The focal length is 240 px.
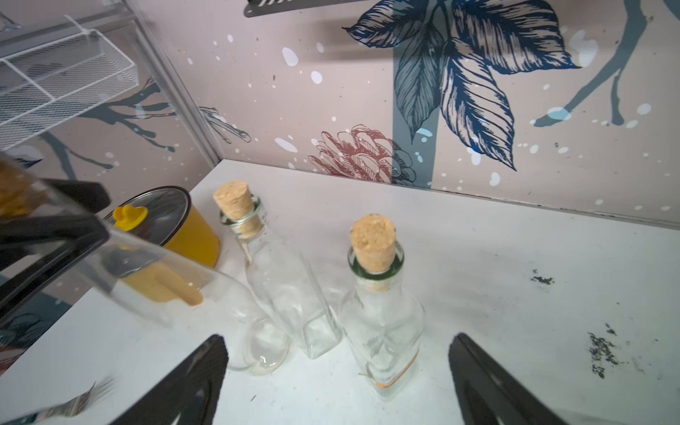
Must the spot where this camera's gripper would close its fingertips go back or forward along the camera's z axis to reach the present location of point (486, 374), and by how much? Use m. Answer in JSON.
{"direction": "back", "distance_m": 0.022}

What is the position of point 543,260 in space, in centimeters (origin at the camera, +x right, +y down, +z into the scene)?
(31.9, 7.4, 37.0)

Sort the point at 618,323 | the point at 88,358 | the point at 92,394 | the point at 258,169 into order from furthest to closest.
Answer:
1. the point at 258,169
2. the point at 88,358
3. the point at 92,394
4. the point at 618,323

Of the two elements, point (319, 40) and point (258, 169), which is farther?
point (258, 169)

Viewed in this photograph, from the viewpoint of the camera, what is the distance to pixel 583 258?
362 millimetres

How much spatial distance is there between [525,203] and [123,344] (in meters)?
0.755

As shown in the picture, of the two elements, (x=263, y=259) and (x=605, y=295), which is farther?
(x=605, y=295)

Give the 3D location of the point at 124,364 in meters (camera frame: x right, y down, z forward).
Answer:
(-0.335, 0.227, 0.373)

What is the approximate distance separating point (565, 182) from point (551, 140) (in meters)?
0.087

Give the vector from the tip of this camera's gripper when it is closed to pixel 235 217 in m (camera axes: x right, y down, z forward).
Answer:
(-0.070, -0.046, 0.065)

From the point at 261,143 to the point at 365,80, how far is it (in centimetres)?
34.0

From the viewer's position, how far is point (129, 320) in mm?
421

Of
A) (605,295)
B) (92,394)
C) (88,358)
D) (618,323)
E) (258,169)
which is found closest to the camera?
(618,323)

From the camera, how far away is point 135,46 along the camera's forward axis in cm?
52.1

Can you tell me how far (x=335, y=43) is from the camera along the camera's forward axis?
16.44 inches

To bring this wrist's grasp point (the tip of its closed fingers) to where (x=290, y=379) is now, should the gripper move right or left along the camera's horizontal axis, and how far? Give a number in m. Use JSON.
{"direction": "left", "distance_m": 0.066}

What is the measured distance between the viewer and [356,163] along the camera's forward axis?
0.573 meters

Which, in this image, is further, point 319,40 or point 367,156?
point 367,156

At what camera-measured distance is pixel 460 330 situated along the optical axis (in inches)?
12.92

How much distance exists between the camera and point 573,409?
0.261 meters

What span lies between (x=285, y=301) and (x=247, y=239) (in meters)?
0.079

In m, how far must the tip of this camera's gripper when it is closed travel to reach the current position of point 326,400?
0.272

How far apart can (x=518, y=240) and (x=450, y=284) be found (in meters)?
0.143

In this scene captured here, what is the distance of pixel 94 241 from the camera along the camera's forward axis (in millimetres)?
121

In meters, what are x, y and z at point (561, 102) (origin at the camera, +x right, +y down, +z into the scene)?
(0.330, -0.147, 0.351)

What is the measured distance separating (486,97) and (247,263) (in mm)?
422

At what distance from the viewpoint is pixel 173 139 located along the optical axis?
64.3 cm
